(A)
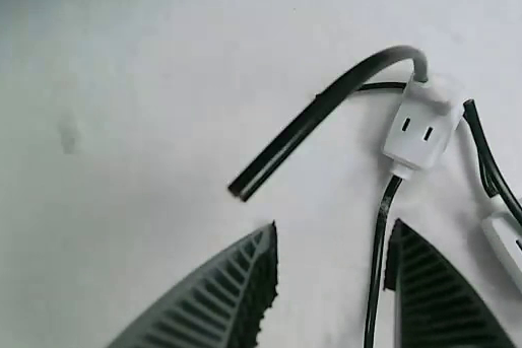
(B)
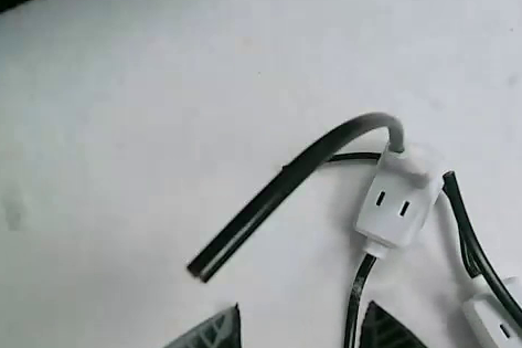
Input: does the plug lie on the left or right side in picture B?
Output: right
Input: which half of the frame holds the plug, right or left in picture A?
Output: right
